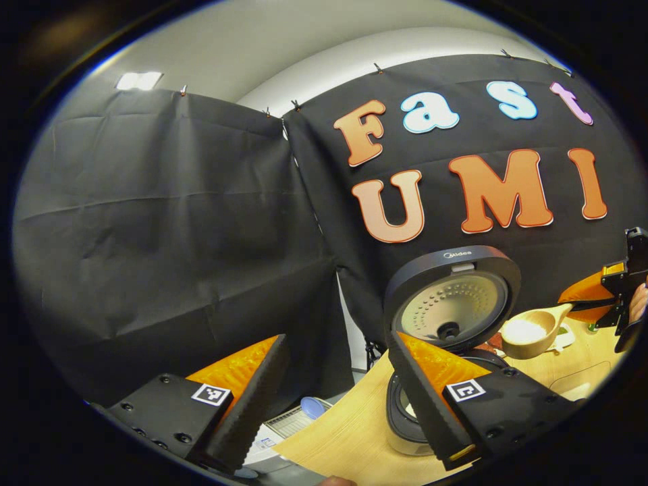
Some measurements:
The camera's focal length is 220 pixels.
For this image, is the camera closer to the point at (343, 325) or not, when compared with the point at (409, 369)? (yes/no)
No.
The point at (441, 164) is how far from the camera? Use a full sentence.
From the viewpoint of this photo, the point at (441, 164) is 685 mm away.
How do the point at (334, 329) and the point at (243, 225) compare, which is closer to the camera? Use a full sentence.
Of the point at (334, 329) and the point at (243, 225), the lower depth value goes to the point at (243, 225).
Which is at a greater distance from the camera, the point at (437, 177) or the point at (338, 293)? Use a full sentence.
Checking the point at (437, 177) against the point at (338, 293), the farther from the camera turns out to be the point at (338, 293).
